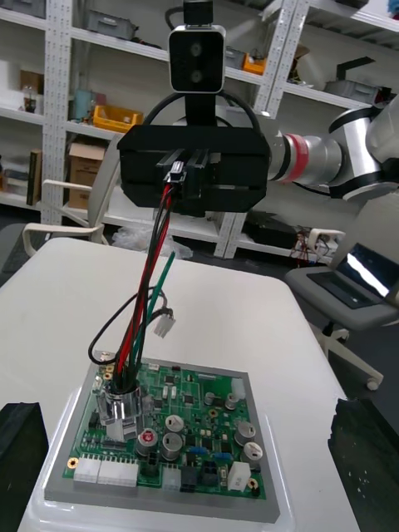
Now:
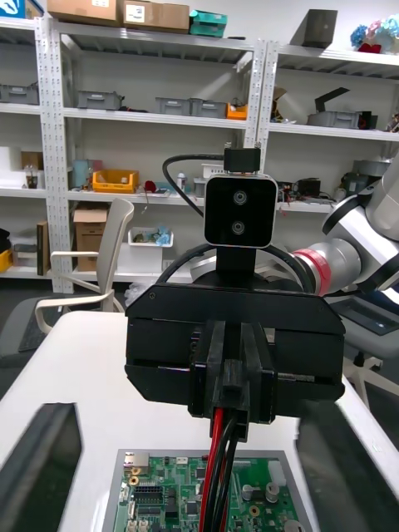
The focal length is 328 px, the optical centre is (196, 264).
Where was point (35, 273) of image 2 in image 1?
[24, 203]
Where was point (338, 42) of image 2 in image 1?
[374, 6]
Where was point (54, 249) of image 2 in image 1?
[46, 179]
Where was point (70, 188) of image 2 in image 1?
[69, 118]
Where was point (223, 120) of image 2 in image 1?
[238, 71]
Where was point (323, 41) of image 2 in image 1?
[358, 1]
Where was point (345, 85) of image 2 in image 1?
[371, 54]
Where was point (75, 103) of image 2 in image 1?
[84, 24]
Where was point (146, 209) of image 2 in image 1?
hidden
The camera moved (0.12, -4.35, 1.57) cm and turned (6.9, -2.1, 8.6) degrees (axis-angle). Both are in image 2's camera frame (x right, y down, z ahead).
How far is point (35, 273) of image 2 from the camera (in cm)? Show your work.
Match in image 1: (24, 203)
Lens distortion: small
With the camera's turn undone = (24, 203) rotated by (-6.9, 2.1, -8.6) degrees = (37, 268)
Disparity in y = 268 - 273 = -5 px, too small to triangulate
Depth ~ 252.4 cm
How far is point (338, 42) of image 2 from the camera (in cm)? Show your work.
Match in image 1: (374, 6)
Lens distortion: too large to triangulate
Depth ~ 236.6 cm
